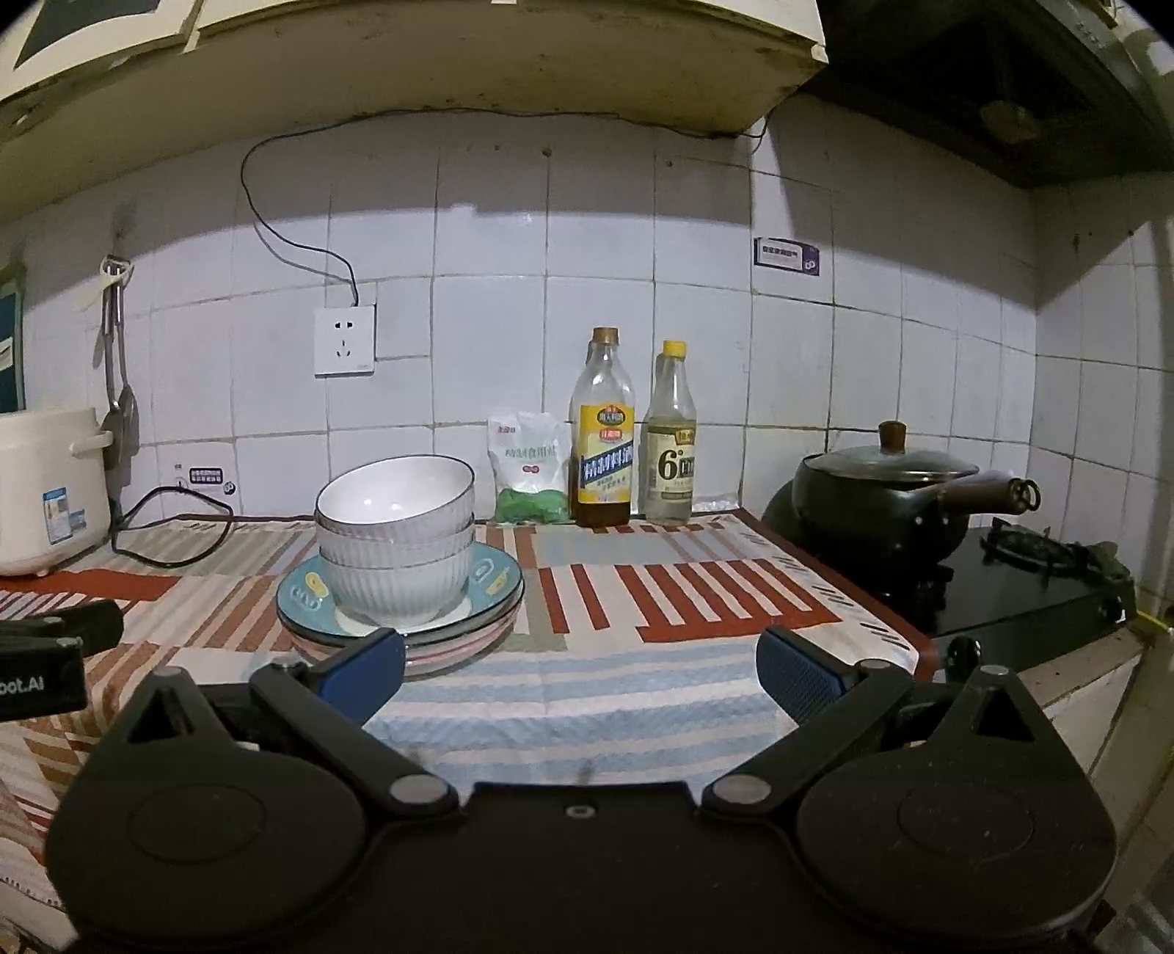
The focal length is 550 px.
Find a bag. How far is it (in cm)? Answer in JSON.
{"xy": [529, 470], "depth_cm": 71.8}
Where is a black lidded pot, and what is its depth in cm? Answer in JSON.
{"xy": [888, 500], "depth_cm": 56.2}
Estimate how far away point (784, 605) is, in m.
0.493
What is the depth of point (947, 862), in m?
0.037
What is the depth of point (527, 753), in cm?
34.0
